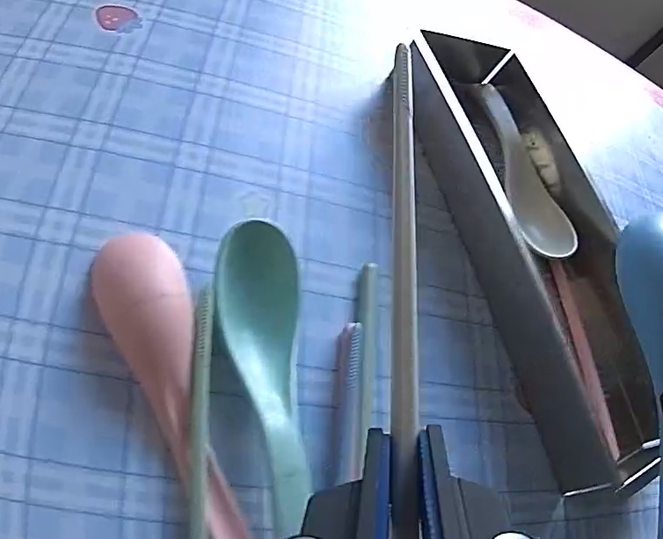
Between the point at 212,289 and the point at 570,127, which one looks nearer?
the point at 212,289

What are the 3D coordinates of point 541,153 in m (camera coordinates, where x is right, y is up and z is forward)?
(0.134, 0.078, 0.329)

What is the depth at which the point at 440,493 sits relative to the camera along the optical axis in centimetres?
9.1

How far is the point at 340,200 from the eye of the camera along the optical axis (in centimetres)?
26.8

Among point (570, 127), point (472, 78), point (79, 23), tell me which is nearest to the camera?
point (79, 23)

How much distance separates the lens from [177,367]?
18.4 cm

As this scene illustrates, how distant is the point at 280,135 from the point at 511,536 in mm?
233

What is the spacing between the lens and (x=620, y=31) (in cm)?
123.1

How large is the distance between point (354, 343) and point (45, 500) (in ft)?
0.462

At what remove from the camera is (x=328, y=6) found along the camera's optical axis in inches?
13.63

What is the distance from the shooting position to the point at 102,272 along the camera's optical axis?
7.65 inches

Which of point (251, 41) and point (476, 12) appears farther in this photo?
point (476, 12)

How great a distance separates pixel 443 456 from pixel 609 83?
1.708ft

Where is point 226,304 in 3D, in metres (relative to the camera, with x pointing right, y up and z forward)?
(-0.040, -0.013, 0.203)

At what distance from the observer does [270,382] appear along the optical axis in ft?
0.638

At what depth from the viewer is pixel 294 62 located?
0.304 m

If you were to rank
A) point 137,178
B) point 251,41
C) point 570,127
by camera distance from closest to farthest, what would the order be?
point 137,178 < point 251,41 < point 570,127

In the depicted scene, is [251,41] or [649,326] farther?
[251,41]

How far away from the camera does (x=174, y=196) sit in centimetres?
23.3

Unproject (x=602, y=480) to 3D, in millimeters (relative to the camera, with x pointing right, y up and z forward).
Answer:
(120, -94, 208)

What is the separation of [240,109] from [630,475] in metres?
0.270

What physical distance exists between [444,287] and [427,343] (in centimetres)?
3.4

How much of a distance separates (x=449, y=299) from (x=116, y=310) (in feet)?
0.520
